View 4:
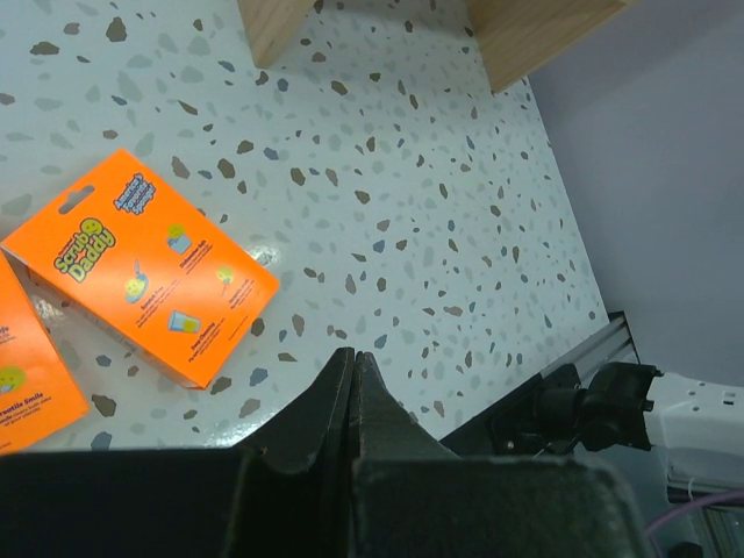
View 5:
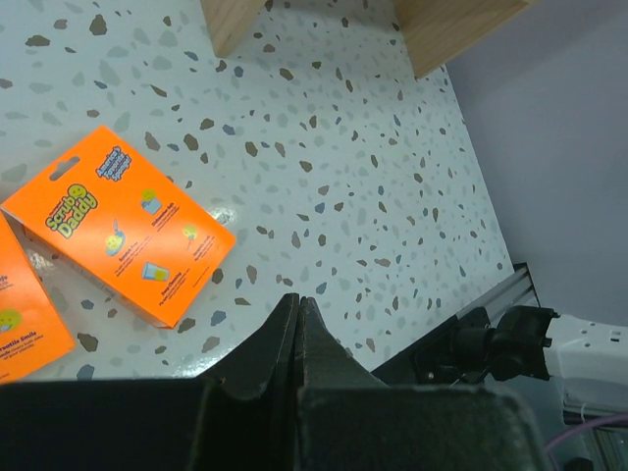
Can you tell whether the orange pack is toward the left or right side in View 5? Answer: left
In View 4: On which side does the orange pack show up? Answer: left
